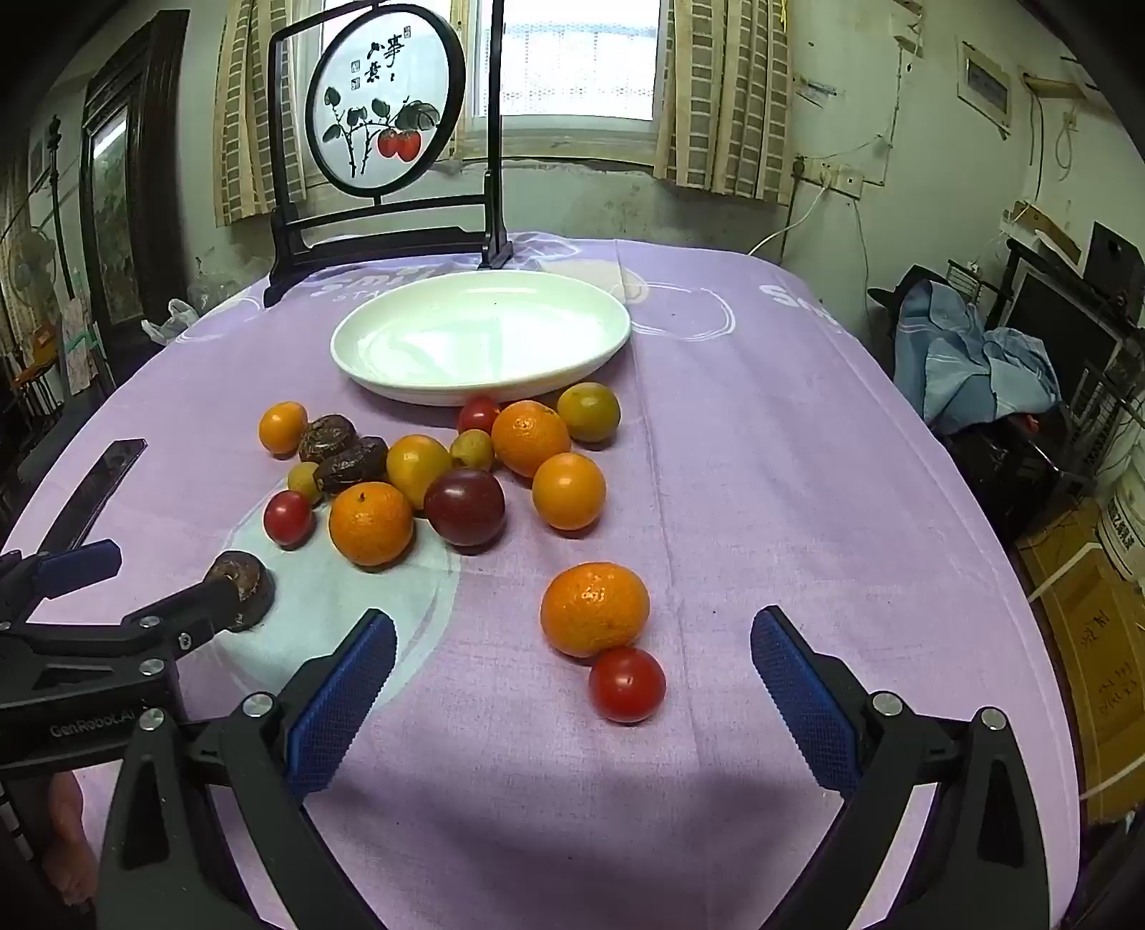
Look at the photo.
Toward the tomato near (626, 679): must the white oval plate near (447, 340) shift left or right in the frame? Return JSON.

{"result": "right"}

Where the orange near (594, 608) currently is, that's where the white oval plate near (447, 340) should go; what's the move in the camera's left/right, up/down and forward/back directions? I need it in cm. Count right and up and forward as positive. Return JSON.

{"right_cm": 12.3, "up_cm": -17.8, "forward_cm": -21.6}

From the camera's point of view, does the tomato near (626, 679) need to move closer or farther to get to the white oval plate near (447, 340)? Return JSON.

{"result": "farther"}

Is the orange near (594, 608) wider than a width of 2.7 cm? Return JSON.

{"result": true}

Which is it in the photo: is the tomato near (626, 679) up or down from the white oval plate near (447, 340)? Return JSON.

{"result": "down"}

